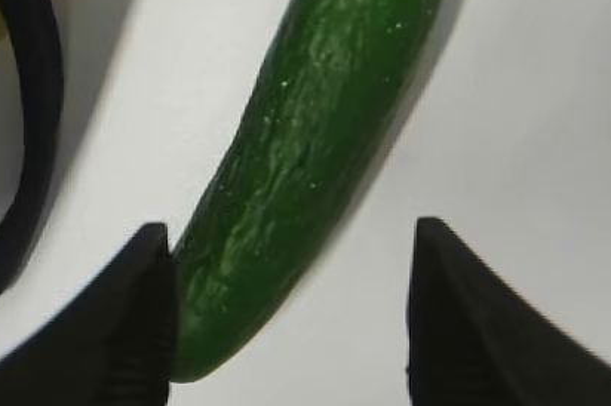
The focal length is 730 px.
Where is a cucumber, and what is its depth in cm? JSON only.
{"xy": [353, 33], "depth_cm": 20.4}
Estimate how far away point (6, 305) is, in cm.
28.5
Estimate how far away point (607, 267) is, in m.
0.236
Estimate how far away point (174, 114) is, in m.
0.260
